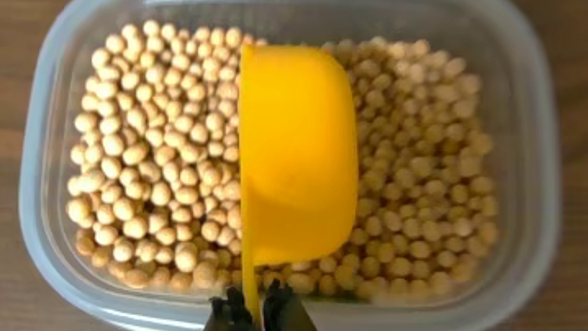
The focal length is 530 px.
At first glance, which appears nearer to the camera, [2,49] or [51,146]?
[51,146]

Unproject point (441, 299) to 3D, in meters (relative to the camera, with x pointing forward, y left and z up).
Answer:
(0.164, -0.043, -0.040)

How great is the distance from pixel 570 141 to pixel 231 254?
0.521 ft

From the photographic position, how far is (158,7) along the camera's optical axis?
177 millimetres

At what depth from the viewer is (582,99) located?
0.798ft

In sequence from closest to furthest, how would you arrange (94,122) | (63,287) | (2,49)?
(63,287)
(94,122)
(2,49)

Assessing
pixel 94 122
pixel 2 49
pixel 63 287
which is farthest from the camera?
pixel 2 49

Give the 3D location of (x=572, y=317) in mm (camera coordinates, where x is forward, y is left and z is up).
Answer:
(225, -111, -60)

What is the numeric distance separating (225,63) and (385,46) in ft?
0.191

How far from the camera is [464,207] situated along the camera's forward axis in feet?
0.588

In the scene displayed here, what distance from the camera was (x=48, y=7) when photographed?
0.247 meters

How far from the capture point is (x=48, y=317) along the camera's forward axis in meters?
0.219

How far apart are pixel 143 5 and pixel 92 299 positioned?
9.7cm

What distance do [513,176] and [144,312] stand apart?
0.118m

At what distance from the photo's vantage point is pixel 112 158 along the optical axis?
6.74 inches

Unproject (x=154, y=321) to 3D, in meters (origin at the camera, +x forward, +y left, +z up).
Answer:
(0.152, 0.041, -0.045)

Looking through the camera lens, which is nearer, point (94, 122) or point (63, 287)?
point (63, 287)

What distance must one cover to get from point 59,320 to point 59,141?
9.5cm

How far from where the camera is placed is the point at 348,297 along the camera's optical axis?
172 mm

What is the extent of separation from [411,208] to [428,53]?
0.056 meters

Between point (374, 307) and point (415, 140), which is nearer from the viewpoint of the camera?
point (374, 307)

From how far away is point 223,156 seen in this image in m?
0.178

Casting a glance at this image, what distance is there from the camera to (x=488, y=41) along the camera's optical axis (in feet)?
0.575
